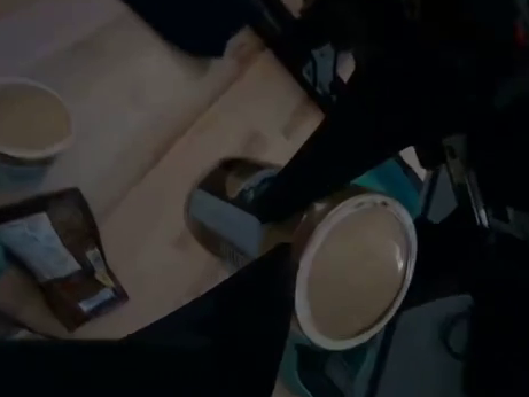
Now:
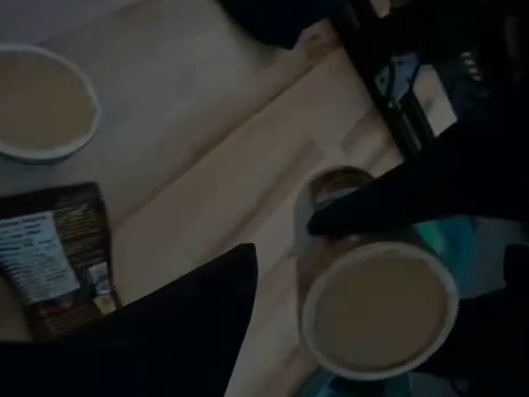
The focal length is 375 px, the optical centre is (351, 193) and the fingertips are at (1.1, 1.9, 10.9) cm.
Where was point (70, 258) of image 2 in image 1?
[68, 247]
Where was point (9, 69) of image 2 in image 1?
[6, 96]
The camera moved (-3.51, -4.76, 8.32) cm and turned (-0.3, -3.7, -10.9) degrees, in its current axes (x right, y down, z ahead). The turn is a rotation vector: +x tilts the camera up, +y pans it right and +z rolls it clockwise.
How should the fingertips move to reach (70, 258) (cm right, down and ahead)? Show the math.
Match in image 1: (68, 247)
Lens distortion: small
Without the rotation = (68, 247) rotated by (0.3, 3.7, 10.9) degrees = (100, 193)
Disparity in y = 193 - 258 = -65 px
Pixels from centre = 193 - 193 = 0 px
Depth = (focal length * move down - pixels from centre * move ahead) / disparity = (375 * (-4.76) - 0 * 8.32) / (-65) = (-1785 - 0) / (-65) = -1785 / (-65) = 27.5 cm
Right of the camera: about -20.9 cm
Down from the camera: about 4.8 cm
Offset = (right, down, depth) - fingertips = (-20.9, 4.8, 27.5) - (1.1, 1.9, 10.9) = (-22.0, 2.9, 16.6) cm
Between the fingers? no
